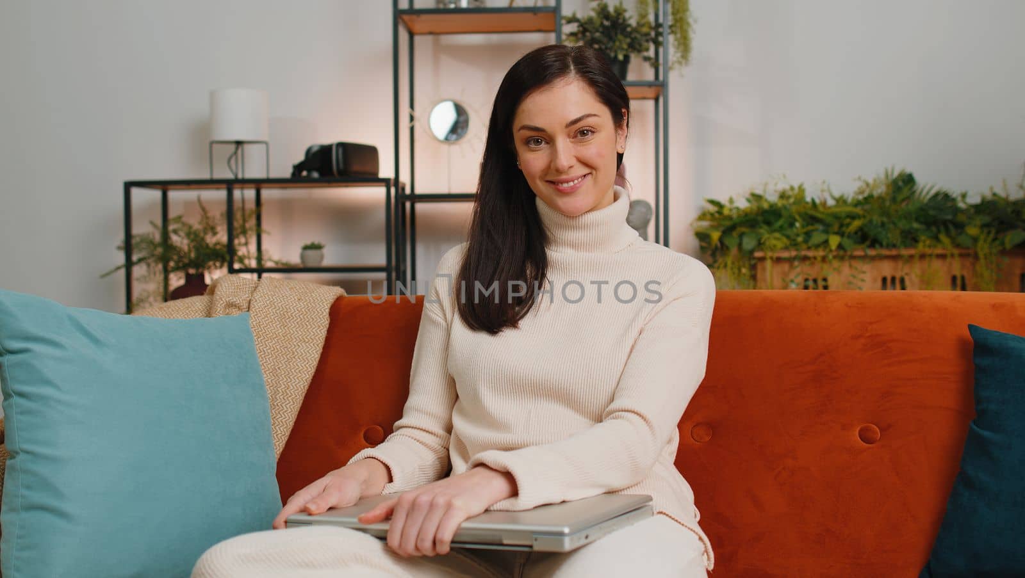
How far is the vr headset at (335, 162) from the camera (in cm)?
351.6
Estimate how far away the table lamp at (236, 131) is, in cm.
352.7
